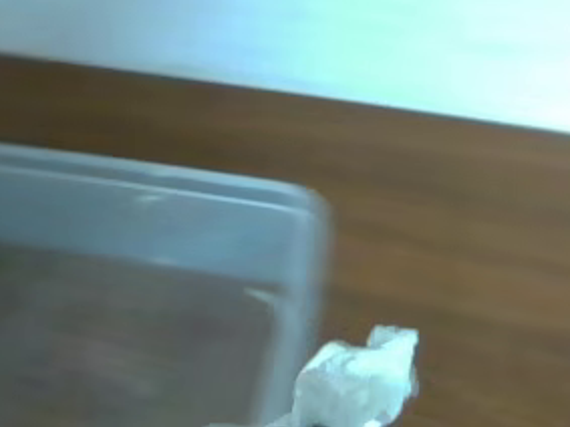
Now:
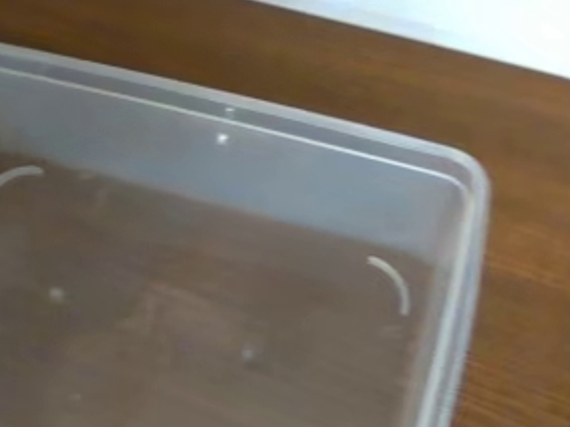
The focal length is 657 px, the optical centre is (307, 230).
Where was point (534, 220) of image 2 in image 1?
[401, 243]
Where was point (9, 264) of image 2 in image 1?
out of view
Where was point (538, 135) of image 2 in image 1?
[402, 167]
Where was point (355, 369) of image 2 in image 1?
[241, 393]
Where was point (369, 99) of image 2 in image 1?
[252, 151]
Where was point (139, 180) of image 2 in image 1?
[47, 244]
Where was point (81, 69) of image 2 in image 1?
out of view
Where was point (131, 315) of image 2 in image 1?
[41, 365]
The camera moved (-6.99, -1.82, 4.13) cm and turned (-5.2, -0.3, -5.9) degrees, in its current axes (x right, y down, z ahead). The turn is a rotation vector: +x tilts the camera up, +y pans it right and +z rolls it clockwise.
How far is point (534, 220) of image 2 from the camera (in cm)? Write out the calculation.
Same point in image 1: (401, 243)
Lens distortion: small
With the camera's turn undone = (401, 243) rotated by (5.2, 0.3, 5.9) degrees = (406, 193)
Shift in x = 406 - 534 = -128 px
Pixels from centre = 406 - 307 = 99 px
Depth = (focal length × move right - pixels from centre × move ahead) / shift = (657 × (-6.99) - 99 × 4.13) / (-128) = (-4592.43 - 408.87) / (-128) = -5001.3 / (-128) = 39.1 cm
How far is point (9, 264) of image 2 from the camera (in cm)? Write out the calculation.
Same point in image 1: out of view, so can't triangulate
Depth by eye ≈ 39.0 cm
